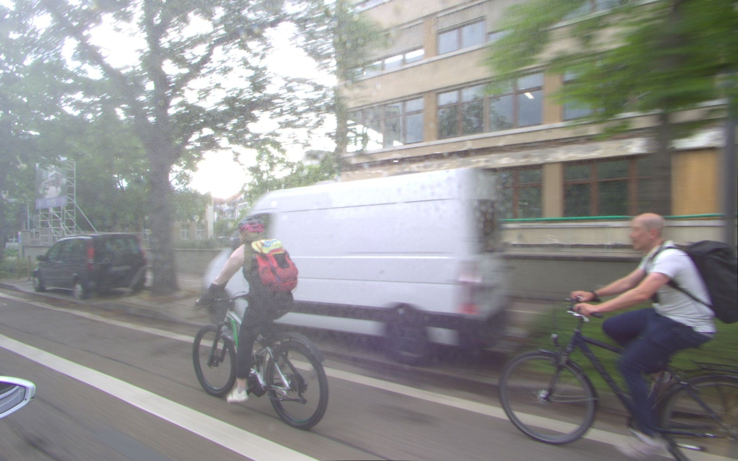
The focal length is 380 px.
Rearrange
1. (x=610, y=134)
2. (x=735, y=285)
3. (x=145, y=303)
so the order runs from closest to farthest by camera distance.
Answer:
(x=735, y=285), (x=610, y=134), (x=145, y=303)

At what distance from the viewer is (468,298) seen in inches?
176

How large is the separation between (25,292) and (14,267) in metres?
6.09

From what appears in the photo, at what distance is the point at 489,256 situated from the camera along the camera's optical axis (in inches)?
191

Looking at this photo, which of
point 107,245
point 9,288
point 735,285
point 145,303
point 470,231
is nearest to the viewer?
point 735,285

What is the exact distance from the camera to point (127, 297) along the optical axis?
966cm

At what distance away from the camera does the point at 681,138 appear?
413 centimetres

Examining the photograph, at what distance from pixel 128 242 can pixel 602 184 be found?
17.9 metres

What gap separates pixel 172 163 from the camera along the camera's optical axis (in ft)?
30.7

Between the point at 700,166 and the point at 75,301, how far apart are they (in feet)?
69.2

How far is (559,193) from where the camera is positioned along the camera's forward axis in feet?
54.1

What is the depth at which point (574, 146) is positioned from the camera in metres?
16.2

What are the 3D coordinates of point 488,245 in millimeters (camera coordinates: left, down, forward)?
(-1411, 91, 4463)

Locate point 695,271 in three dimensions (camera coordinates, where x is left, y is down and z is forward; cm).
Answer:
(-201, 20, 233)

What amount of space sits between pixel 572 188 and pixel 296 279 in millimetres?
21018

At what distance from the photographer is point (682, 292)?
91.5 inches

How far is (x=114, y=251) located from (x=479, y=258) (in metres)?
11.5

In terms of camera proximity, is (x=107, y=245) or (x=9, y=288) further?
(x=9, y=288)

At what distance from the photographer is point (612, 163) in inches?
634

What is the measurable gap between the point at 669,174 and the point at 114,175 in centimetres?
1284

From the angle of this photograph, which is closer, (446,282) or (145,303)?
(446,282)

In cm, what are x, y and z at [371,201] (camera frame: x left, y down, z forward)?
(-3, -48, 523)

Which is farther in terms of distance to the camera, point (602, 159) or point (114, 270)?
point (602, 159)
